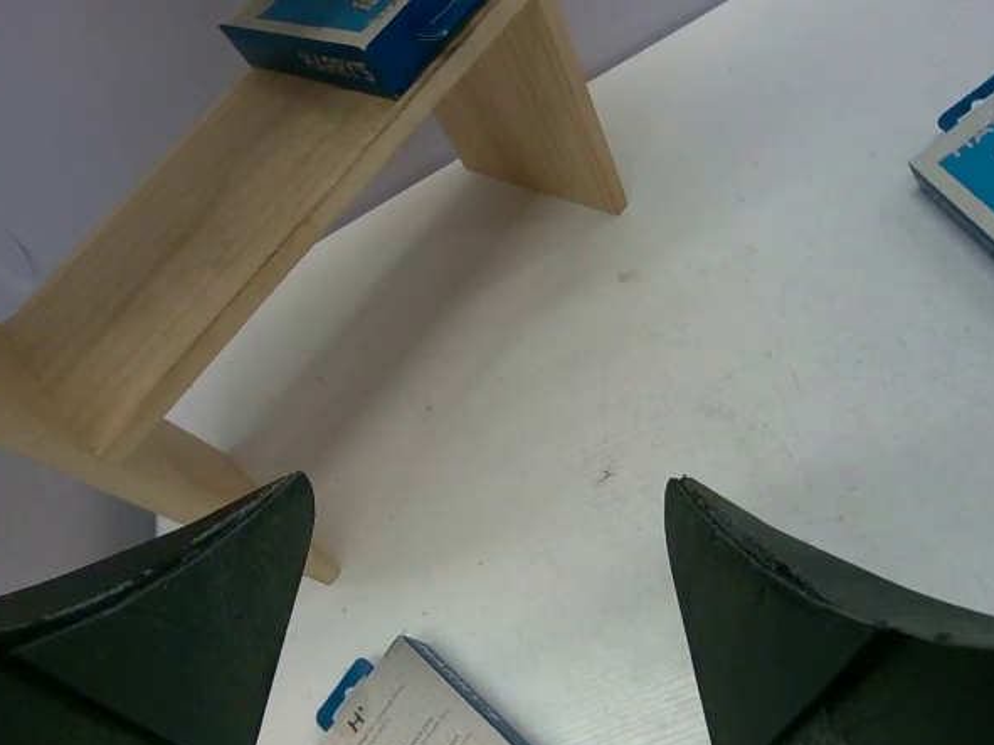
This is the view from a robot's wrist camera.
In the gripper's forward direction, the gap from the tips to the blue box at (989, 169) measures 0.300 meters.
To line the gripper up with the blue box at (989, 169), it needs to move 0.299 meters right.
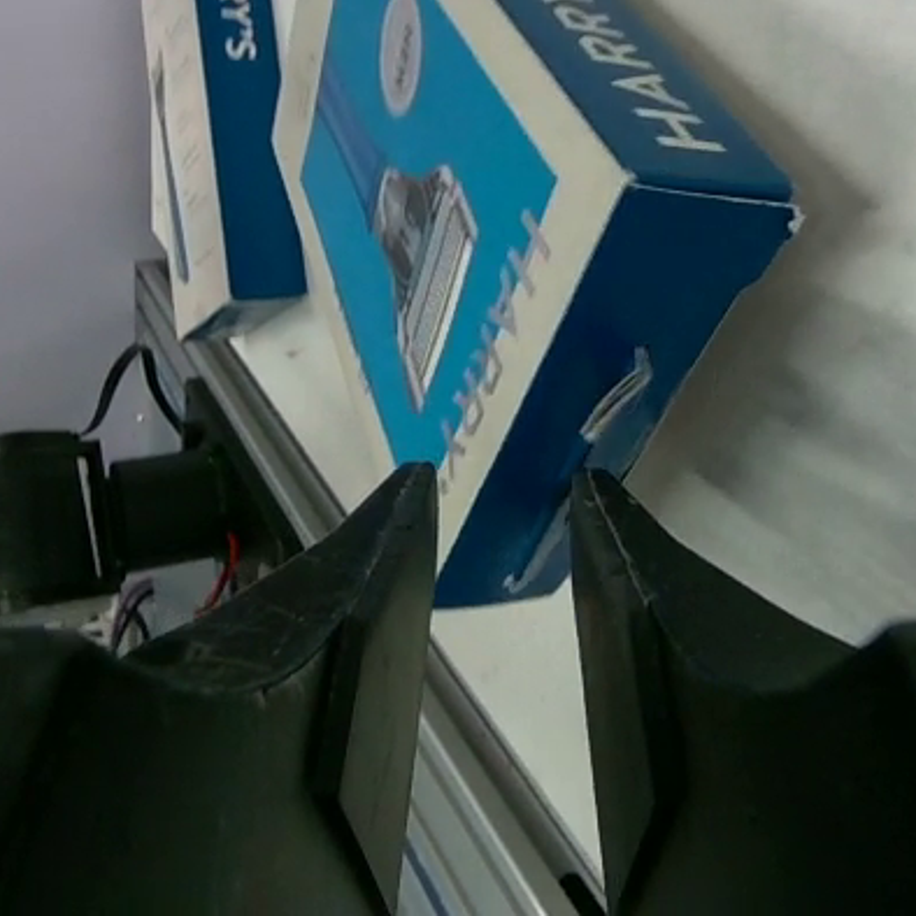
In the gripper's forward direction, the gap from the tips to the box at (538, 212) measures 0.033 meters.
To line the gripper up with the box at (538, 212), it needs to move 0.008 meters right.
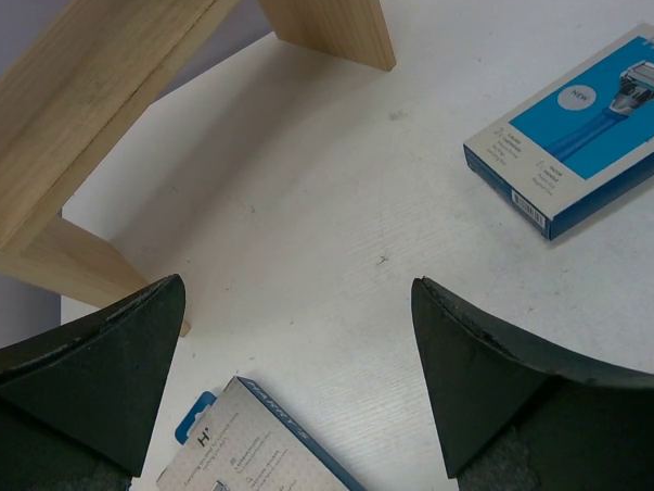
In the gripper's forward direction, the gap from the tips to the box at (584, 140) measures 0.200 meters.
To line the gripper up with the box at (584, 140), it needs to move 0.223 meters right.
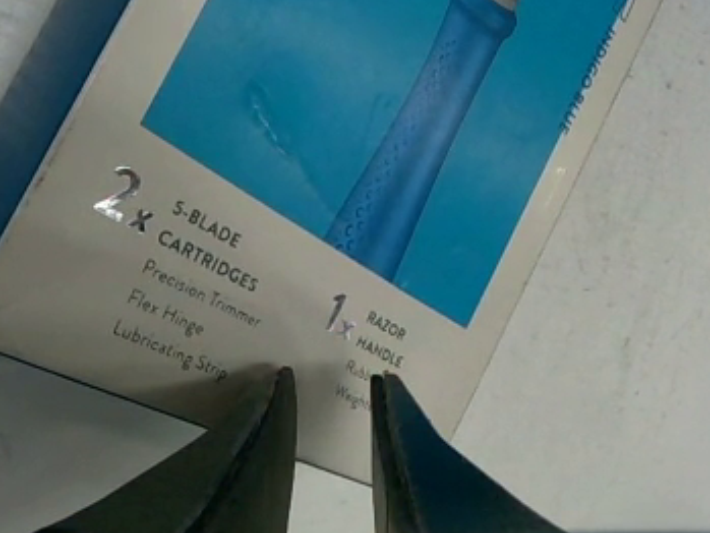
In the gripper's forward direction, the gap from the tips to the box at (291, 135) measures 0.027 meters.
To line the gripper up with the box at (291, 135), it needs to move 0.008 meters left.
